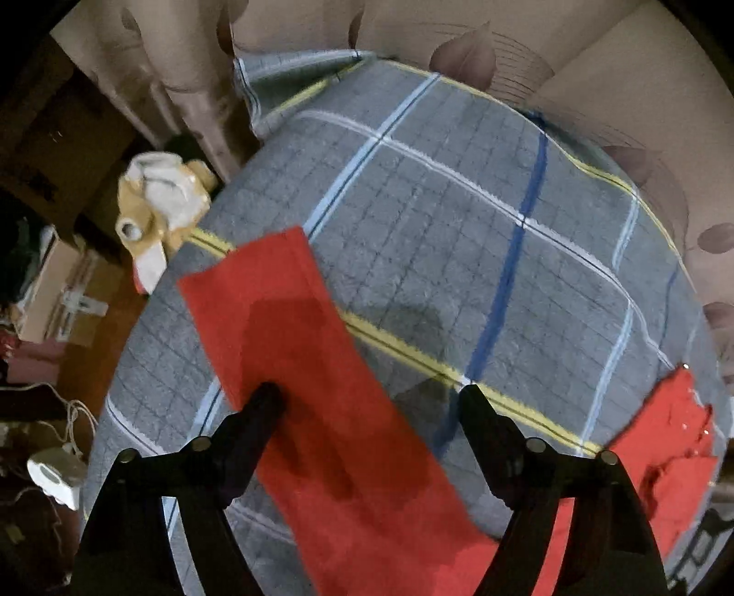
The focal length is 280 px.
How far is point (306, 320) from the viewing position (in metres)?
0.12

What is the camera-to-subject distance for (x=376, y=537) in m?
0.10

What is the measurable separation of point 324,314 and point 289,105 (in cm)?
16.4

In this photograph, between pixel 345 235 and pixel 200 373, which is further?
pixel 345 235

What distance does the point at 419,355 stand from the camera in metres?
0.12

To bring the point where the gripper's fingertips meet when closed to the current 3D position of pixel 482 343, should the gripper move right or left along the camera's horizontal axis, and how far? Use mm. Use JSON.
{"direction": "right", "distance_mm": 56}

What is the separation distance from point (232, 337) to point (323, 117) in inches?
5.69

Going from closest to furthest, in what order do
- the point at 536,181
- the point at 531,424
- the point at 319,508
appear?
the point at 319,508, the point at 531,424, the point at 536,181

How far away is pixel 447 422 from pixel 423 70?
26.2 cm

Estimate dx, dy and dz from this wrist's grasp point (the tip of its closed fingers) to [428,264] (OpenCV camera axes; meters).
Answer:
(0.030, -0.057, 0.002)

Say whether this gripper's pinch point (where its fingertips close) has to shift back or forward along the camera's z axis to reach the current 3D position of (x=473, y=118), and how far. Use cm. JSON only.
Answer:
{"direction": "forward", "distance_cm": 3.0}

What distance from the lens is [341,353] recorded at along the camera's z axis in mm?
119

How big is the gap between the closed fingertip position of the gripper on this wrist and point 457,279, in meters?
0.07

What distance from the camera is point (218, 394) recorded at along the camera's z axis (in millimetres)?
108

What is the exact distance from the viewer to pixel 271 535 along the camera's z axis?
9.4 centimetres

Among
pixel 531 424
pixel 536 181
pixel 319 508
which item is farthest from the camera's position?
pixel 536 181

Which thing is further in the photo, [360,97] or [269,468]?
[360,97]

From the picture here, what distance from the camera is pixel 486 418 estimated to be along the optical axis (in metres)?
0.08

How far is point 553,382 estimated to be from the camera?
0.13 meters

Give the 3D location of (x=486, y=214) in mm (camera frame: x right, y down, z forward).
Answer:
(68, -54, 144)

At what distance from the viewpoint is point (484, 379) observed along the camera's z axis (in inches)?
4.87

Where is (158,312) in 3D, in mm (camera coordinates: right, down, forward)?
(-104, 2, 112)

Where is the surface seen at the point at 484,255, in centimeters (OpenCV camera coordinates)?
(6.2, -2.9, 13.8)

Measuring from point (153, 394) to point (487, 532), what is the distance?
18.5cm

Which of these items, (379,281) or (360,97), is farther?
(360,97)

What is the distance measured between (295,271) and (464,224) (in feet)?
0.30

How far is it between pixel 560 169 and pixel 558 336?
130 mm
